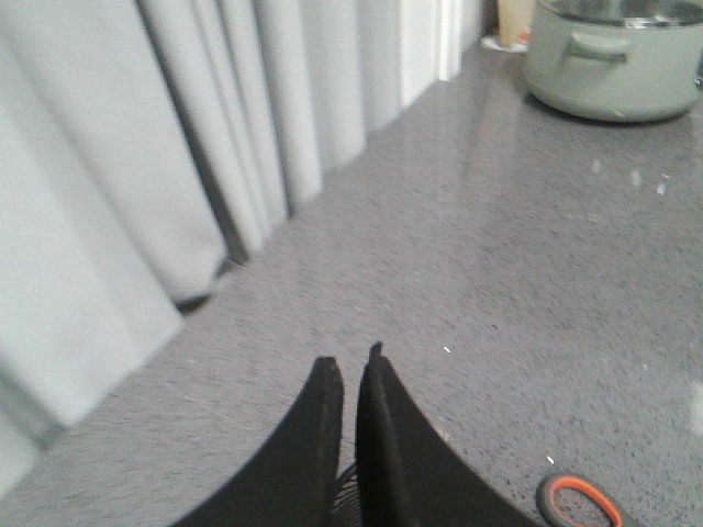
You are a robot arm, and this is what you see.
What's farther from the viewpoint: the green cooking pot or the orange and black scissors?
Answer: the green cooking pot
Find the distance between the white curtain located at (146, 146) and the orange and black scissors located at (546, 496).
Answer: about 39.4 cm
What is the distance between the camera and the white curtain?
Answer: about 45.1 cm
